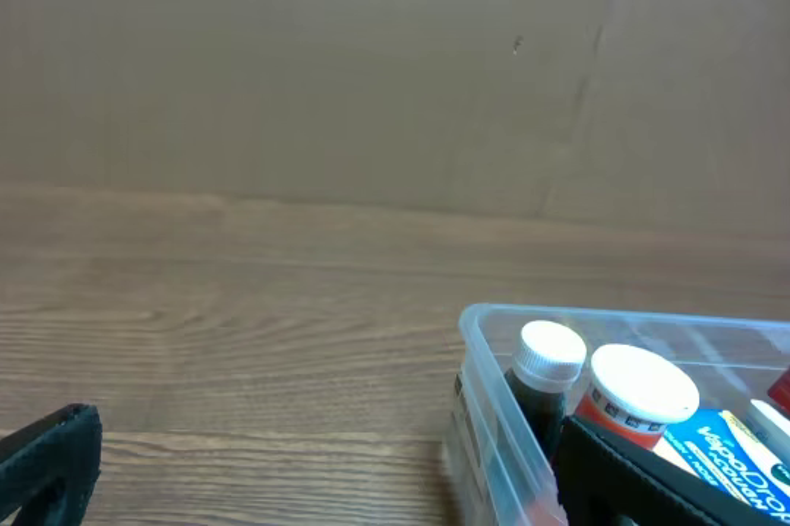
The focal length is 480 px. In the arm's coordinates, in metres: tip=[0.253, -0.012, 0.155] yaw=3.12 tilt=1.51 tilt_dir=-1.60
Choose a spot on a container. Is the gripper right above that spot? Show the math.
Container: at (732, 352)
Going straight down, the gripper lands: below the image
Error right in the image ≈ 0.264 m
Error up in the image ≈ 0.161 m
Image right, in the arm's axes = (cos(yaw), sin(yaw)) = (cos(3.12), sin(3.12)) = (-1.000, 0.022)
Image up, in the arm's axes = (-sin(yaw), cos(yaw)) = (-0.022, -1.000)
Move = error right × image right + error up × image up = 0.264 × (-1.000, 0.022) + 0.161 × (-0.022, -1.000) = (-0.268, -0.155) m
New position = tip + move = (0.253, -0.012) + (-0.268, -0.155) = (-0.015, -0.167) m
Distance to move = √((-0.268)² + (-0.155)²) = 0.310 m
Lined up (within 0.02 m)? 0.310 ≥ 0.02, so no
